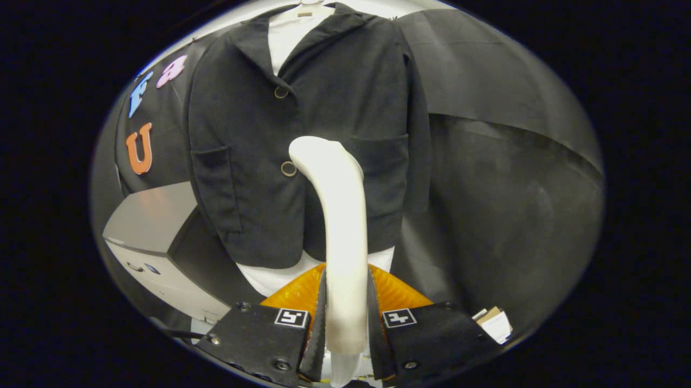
I'd like the distance from the camera to the white garment steamer seen at (x=340, y=226).
Answer:
12.7 cm.
Find the depth of point (x=316, y=246).
Answer:
26.6 cm.
Tell which is farther away: point (x=315, y=202) or the dark jacket seen at (x=288, y=118).
Answer:
Point (x=315, y=202).
Please tell me the depth of point (x=486, y=256) as seen from the camera.
Answer:
38.1 cm.
Along the viewing direction, how far away is point (x=279, y=300)?
Answer:
7.8 cm.
How far does point (x=337, y=212) lie from the point of view of this shot?
Answer:
13.3 cm.
Tell me how far into the scene point (x=218, y=273) sits, measured from the camera.
Answer:
25.2 cm.
Please determine how far apart the white garment steamer seen at (x=340, y=226) and the dark jacket seen at (x=288, y=118) are.
Answer:
16.5 cm.
